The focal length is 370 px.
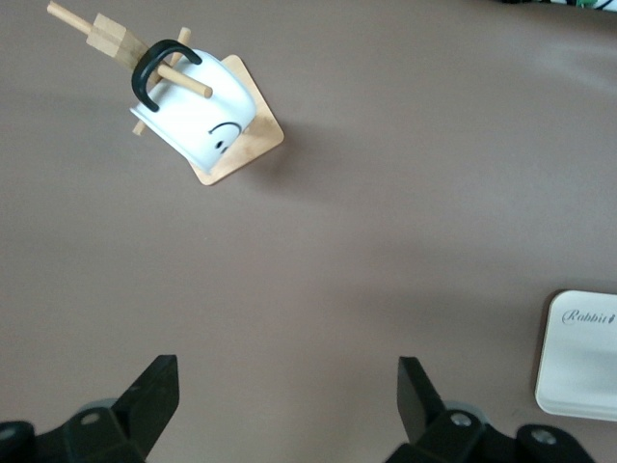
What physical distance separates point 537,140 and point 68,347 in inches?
35.08

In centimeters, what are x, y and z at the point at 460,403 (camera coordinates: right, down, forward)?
(26.4, 29.8, 65.8)

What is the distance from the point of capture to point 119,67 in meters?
0.622

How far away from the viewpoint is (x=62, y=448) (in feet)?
0.325

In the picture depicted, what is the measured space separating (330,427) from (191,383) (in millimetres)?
262

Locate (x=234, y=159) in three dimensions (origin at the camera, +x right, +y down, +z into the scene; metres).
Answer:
(-0.128, -0.127, 0.624)

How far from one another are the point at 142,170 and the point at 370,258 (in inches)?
16.52

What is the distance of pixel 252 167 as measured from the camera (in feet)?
2.072

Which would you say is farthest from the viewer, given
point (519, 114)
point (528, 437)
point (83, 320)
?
point (83, 320)

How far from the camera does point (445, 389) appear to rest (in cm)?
65.7

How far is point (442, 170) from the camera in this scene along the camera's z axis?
62.3cm

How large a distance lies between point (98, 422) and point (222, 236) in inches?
21.60

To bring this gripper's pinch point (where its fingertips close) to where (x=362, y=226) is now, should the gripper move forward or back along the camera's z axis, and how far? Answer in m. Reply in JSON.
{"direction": "forward", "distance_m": 0.471}

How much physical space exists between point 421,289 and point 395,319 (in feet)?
0.225

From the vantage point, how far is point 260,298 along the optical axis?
0.652 m

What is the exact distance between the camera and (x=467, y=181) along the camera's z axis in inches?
24.55

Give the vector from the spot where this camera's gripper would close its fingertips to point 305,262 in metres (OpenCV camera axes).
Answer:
(-0.001, -0.016, 0.479)

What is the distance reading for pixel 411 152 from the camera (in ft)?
2.041

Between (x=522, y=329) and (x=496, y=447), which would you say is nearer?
(x=496, y=447)

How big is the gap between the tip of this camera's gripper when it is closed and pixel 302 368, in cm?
52.6

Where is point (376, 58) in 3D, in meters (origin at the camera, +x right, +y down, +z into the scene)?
(0.106, -0.290, 0.609)

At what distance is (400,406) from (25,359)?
0.781 m

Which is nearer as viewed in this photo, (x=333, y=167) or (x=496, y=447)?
(x=496, y=447)

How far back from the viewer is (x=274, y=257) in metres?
0.644

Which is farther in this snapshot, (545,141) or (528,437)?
(545,141)

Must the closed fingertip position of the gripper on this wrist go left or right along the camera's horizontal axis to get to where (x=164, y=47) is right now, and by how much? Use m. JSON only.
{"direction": "left", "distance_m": 0.112}

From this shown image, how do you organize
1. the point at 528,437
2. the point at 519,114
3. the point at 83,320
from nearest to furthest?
the point at 528,437
the point at 519,114
the point at 83,320
